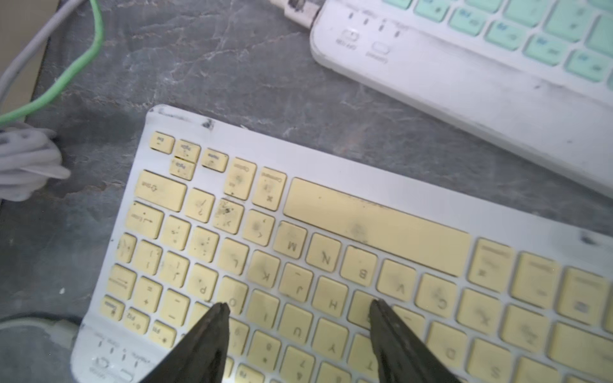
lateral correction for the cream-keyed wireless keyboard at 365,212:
right
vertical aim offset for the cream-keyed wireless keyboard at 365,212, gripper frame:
35 mm up
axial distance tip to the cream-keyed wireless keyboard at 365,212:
23 mm
